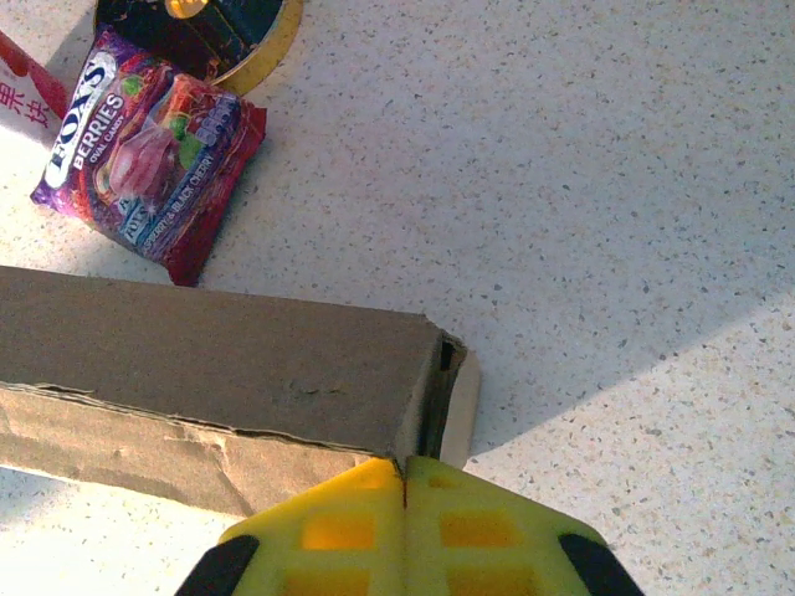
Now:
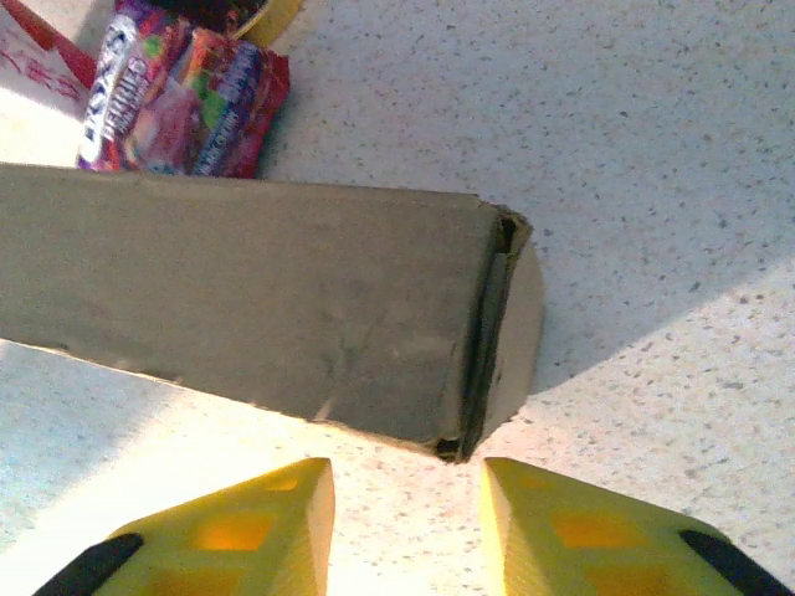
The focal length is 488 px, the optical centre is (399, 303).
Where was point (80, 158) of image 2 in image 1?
[44, 183]
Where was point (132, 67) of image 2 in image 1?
[110, 103]
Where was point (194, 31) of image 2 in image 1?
[176, 76]
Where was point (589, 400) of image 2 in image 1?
[529, 442]
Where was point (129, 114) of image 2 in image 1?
[102, 147]
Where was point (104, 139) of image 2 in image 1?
[74, 168]
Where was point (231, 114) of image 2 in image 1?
[207, 157]
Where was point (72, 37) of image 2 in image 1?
[45, 64]
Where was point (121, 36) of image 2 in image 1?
[100, 72]
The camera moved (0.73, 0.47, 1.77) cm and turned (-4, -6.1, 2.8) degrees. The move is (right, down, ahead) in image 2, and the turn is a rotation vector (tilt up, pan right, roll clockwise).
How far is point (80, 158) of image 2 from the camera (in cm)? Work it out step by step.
In image 1: (44, 183)
Lens distortion: small
With the camera's turn undone = (44, 183) rotated by (4, 6.1, -2.8) degrees = (107, 171)
Parallax in x = 107 - 80 = 27 px
Pixels from centre = 107 - 399 = -292 px
Depth = (focal length * move right - pixels from centre * move ahead) / parallax = (488 * 0.73 - (-292) * 1.77) / 27 = (356.24 - (-516.84)) / 27 = 873.08 / 27 = 32.3 cm
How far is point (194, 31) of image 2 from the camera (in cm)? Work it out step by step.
In image 1: (176, 76)
Lens distortion: small
With the camera's turn undone = (176, 76) rotated by (4, 6.1, -2.8) degrees = (218, 54)
Parallax in x = 218 - 194 = 24 px
Pixels from centre = 218 - 399 = -181 px
Depth = (focal length * move right - pixels from centre * move ahead) / parallax = (488 * 0.73 - (-181) * 1.77) / 24 = (356.24 - (-320.37)) / 24 = 676.61 / 24 = 28.2 cm
